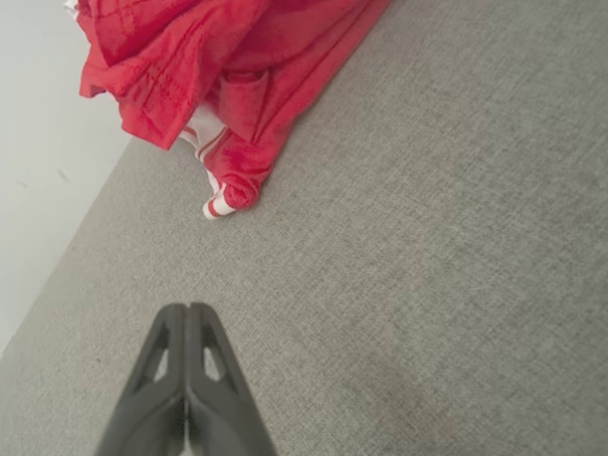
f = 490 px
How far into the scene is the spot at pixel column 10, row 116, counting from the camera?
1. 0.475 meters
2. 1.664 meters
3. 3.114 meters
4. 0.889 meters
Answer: 1
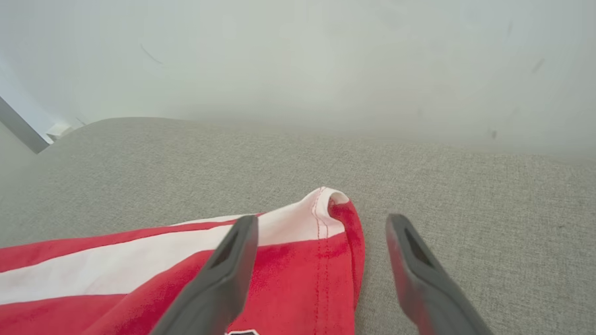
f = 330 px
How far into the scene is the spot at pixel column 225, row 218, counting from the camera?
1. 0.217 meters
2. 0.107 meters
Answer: 1
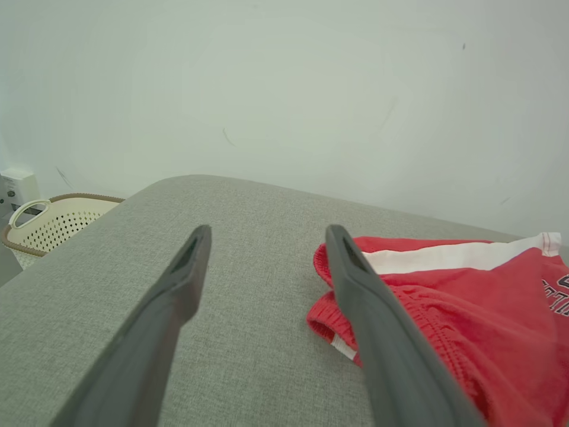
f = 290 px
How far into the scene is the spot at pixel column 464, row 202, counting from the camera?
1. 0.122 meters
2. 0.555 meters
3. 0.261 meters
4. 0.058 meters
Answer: 2
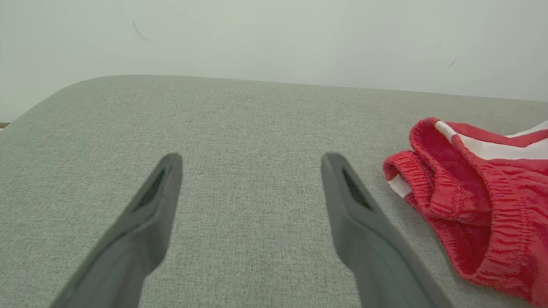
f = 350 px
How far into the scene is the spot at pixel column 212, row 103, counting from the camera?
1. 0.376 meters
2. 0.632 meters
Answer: 1
